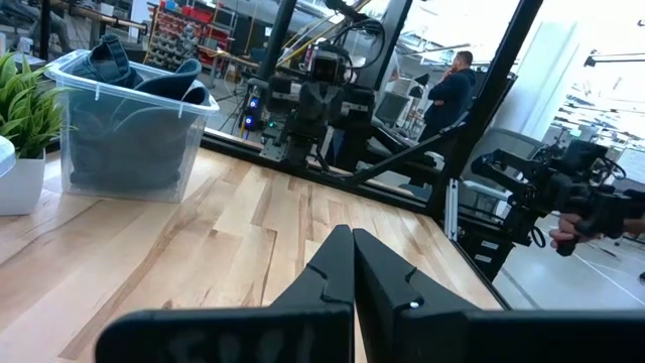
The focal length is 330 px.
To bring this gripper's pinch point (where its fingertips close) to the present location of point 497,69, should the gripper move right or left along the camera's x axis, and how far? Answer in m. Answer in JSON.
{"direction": "right", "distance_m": 0.341}

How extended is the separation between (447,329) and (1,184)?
406 millimetres

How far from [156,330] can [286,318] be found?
0.55 inches

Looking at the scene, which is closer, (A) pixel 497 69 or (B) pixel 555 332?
(B) pixel 555 332

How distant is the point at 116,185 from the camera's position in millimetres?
378

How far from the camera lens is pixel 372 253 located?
0.275 feet

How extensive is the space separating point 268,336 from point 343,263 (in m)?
0.042

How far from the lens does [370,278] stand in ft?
0.251

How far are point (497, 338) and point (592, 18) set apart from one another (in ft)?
15.051

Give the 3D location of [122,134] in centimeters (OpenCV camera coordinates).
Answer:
(-22.8, -5.6, 36.3)

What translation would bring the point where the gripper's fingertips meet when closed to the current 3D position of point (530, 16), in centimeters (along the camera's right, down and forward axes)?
(38.5, -34.2, 51.1)

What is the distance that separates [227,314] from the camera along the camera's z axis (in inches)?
1.44

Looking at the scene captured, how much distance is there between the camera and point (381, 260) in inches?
3.13

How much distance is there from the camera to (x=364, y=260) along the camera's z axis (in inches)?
3.20

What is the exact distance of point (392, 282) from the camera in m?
0.068

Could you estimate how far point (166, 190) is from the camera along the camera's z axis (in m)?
0.398

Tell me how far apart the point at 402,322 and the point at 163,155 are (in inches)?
15.49

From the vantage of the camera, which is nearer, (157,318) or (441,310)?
(157,318)

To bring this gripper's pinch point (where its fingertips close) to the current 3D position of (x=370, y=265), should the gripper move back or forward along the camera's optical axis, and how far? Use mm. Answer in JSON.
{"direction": "back", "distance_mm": 32}

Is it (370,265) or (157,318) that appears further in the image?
(370,265)

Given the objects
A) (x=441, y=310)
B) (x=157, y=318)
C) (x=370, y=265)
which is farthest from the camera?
(x=370, y=265)

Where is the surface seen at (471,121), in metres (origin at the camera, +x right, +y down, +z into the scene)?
(0.314, -0.136, 0.700)

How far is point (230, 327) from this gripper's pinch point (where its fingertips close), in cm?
7.7

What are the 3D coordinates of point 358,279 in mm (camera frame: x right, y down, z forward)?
(9, 25, 85)

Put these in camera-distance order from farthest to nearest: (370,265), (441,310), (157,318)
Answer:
(370,265), (441,310), (157,318)

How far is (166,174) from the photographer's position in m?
0.396
